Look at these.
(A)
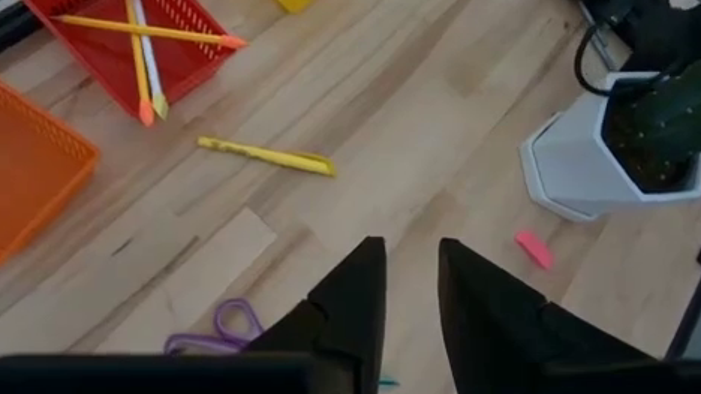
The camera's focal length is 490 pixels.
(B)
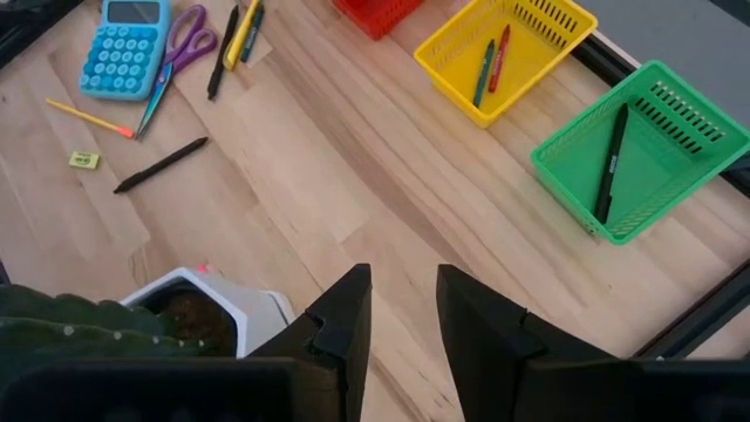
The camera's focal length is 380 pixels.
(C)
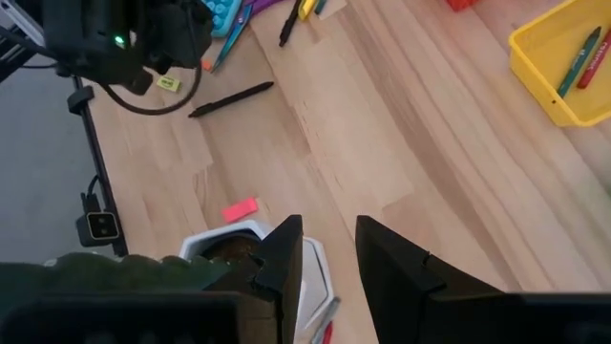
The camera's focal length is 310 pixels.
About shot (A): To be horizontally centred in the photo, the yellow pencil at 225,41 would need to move right.
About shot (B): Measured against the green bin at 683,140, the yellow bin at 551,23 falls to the left in the image.
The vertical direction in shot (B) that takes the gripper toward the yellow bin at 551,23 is up.
